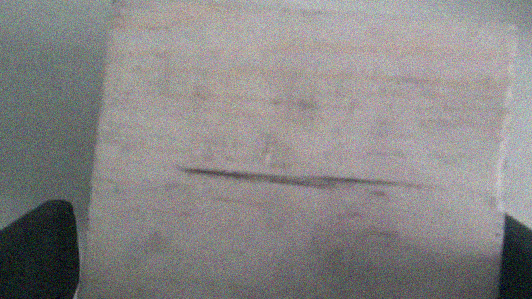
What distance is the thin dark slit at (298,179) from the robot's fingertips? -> Approximately 1.1 inches
